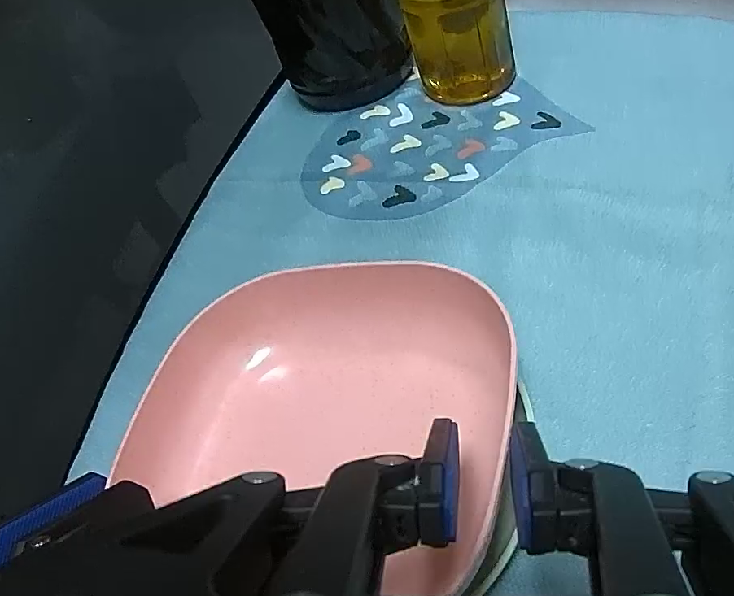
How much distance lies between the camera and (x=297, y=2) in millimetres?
292

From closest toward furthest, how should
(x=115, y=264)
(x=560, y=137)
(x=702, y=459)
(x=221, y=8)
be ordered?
(x=702, y=459) < (x=560, y=137) < (x=115, y=264) < (x=221, y=8)

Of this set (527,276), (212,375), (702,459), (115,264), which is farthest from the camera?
(115,264)

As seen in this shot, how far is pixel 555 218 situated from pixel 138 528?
220 millimetres

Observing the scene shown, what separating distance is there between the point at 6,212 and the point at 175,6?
218 mm

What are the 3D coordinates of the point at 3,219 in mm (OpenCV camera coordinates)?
(-229, -46, 326)

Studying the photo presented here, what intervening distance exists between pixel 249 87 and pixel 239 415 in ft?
1.337

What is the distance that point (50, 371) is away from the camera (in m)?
0.369

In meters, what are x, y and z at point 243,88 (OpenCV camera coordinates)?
(-0.119, -0.191, 0.530)

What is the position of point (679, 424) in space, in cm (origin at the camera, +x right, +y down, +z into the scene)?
(10.6, 4.5, 18.6)

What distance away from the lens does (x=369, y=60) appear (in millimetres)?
321

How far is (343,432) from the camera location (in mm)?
197

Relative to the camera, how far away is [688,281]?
214mm

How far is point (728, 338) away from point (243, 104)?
1.521 ft

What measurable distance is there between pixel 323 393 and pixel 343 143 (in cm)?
16.8

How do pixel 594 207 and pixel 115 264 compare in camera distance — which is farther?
pixel 115 264

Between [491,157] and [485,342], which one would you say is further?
[491,157]

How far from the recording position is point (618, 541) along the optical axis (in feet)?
0.222

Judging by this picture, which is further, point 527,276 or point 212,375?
point 527,276

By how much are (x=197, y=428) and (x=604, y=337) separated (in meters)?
0.153

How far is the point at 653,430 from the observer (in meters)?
0.188

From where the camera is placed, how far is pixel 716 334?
198 mm

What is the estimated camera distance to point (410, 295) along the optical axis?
0.658 ft
